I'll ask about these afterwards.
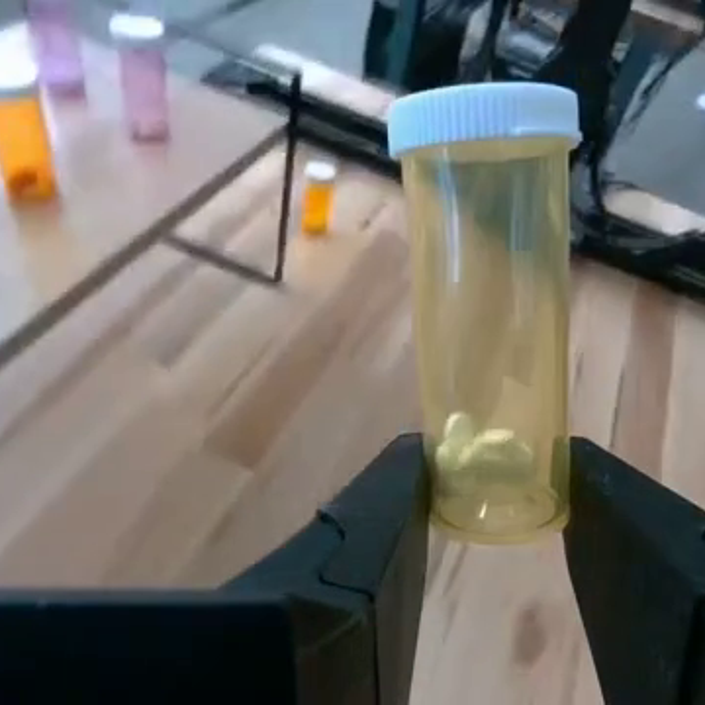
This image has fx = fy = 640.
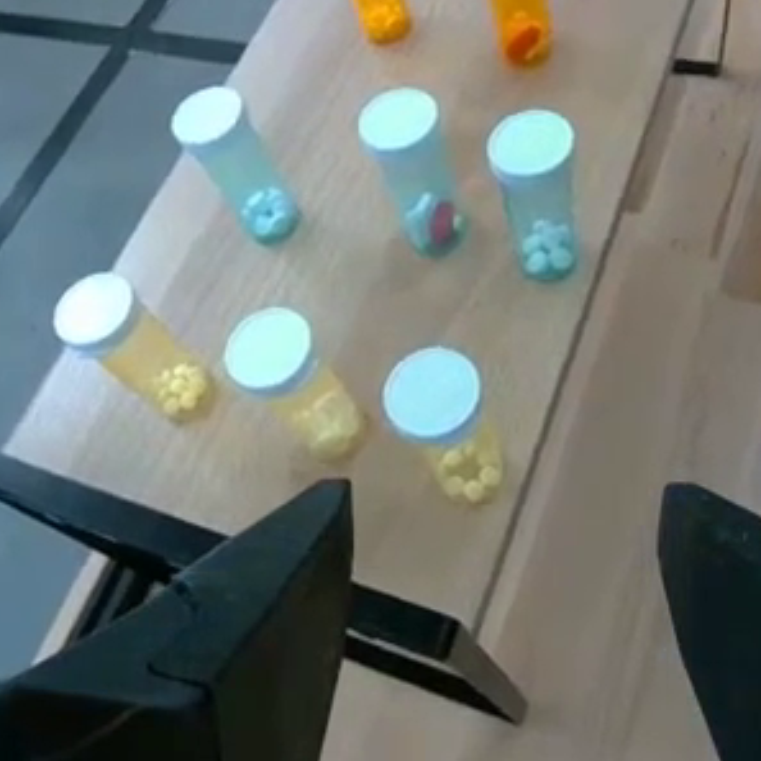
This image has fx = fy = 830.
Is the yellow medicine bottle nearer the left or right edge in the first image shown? right
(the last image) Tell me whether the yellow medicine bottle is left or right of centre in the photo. left
